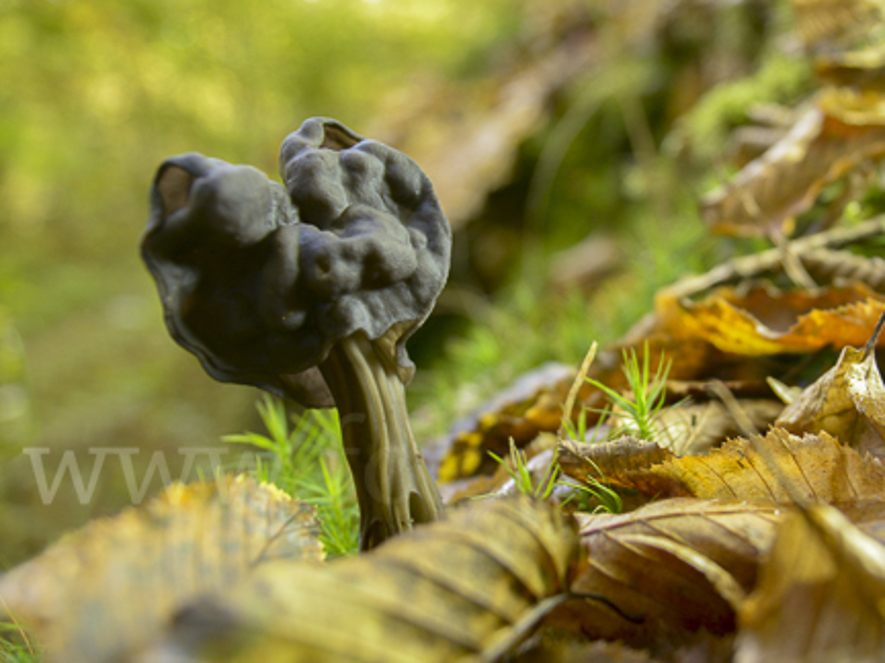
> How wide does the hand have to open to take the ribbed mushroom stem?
approximately 0.3in
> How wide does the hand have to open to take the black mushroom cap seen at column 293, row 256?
approximately 1.5in
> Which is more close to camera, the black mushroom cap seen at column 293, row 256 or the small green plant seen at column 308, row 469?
the black mushroom cap
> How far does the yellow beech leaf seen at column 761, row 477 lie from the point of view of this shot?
approximately 3.7in
